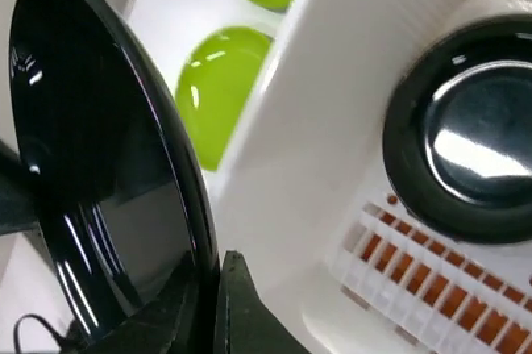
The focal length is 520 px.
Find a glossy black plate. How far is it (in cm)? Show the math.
Pixel: (507, 128)
Edge pixels: (507, 16), (507, 242)
Size in pixels = 242 - 16 = 226 px
Real size ≈ 14.7 cm
Depth = focal length * real size / size in pixels = 520 * 14.7 / 226 = 33.8 cm
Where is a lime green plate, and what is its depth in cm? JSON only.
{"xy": [217, 76], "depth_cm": 54.9}
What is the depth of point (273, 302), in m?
0.421
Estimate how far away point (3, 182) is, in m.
0.218
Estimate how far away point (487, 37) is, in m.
0.340
